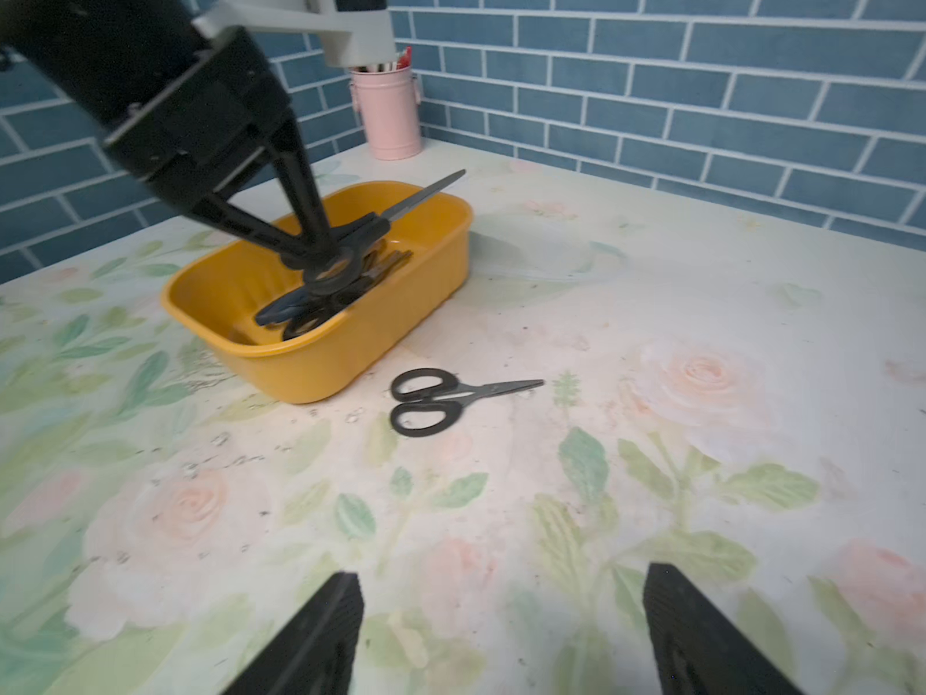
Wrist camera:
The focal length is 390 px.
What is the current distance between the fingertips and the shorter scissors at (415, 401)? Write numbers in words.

Two hundred six millimetres.

